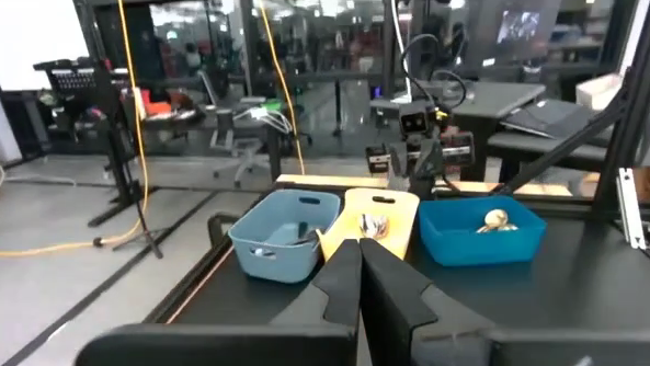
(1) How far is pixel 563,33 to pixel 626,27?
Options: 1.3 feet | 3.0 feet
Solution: 1.3 feet
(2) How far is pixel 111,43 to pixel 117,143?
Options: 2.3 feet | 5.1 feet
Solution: 5.1 feet
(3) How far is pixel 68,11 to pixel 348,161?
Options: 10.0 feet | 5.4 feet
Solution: 10.0 feet
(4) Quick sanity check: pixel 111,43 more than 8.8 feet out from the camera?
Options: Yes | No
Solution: Yes
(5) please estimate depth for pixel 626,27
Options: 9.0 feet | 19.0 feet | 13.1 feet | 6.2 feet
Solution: 9.0 feet
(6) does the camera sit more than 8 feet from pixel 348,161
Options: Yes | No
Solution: Yes
